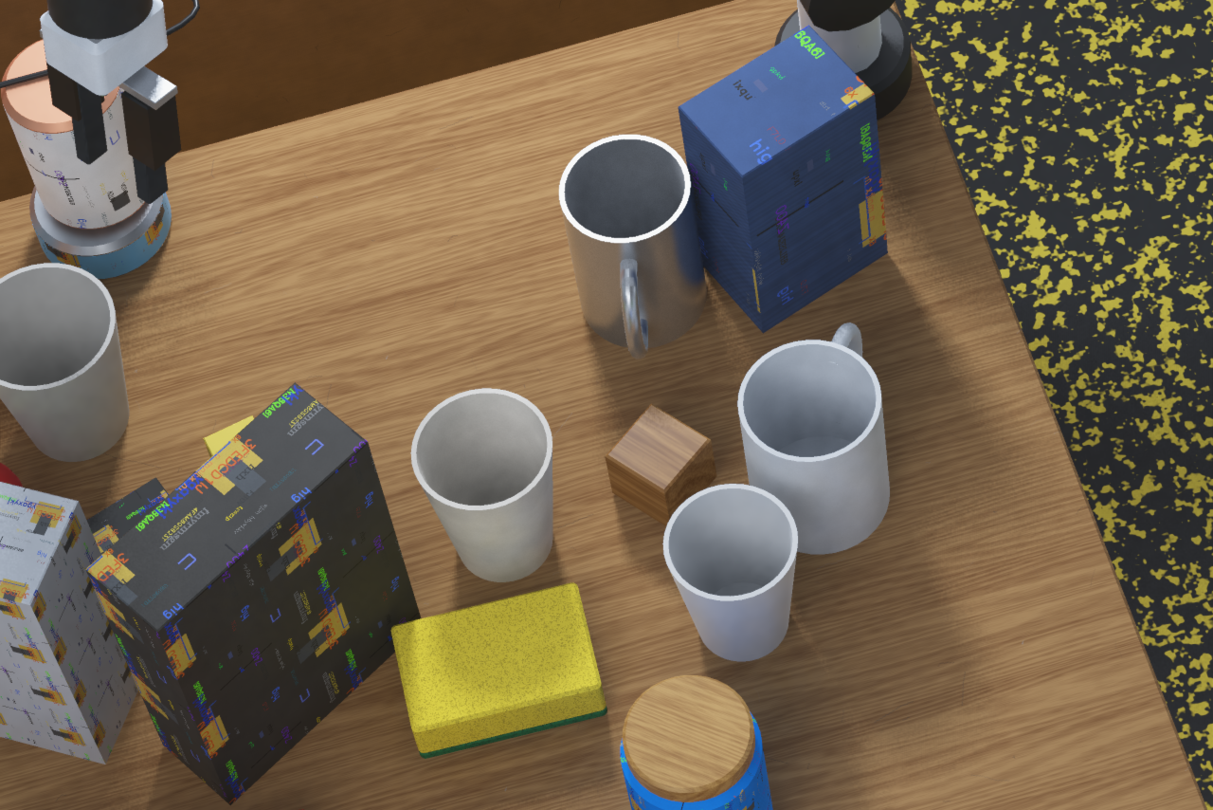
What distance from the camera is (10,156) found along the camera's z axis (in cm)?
287.5

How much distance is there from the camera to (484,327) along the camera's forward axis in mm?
2419

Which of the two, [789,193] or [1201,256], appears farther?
[1201,256]

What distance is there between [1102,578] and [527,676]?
1.112ft

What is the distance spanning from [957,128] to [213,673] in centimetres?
138.3

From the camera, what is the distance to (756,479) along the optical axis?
227.2 centimetres

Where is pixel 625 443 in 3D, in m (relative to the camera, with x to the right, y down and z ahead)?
(0.011, 0.023, 2.311)

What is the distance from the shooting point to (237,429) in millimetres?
2360

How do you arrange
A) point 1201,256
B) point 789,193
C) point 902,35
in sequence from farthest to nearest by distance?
1. point 1201,256
2. point 902,35
3. point 789,193

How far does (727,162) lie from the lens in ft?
7.432

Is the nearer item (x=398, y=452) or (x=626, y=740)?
(x=626, y=740)

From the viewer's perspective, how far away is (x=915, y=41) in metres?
3.436

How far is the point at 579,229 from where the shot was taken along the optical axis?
7.581 ft

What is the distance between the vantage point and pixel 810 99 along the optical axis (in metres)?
2.280

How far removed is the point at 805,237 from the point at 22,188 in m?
0.791

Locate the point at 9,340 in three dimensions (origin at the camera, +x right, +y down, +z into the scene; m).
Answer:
(-0.361, -0.039, 2.378)

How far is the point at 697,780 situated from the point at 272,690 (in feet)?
0.906
